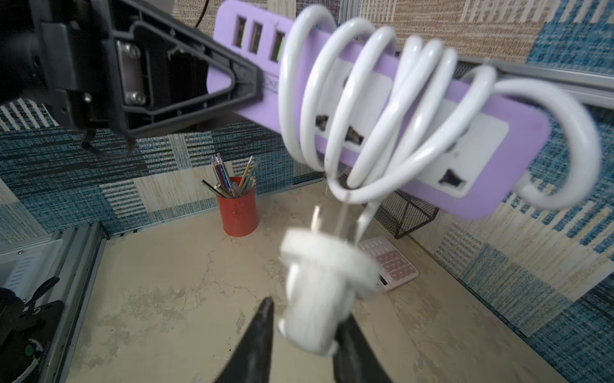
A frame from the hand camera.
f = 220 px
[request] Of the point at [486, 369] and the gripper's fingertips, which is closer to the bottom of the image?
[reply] the point at [486, 369]
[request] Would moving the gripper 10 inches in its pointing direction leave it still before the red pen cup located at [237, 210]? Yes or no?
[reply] yes
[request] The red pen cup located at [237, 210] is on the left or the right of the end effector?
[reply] left
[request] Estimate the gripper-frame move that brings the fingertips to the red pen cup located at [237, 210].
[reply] left by 6.3 inches, down by 7.3 inches, forward by 14.8 inches
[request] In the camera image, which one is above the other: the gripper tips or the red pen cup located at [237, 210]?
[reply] the red pen cup located at [237, 210]
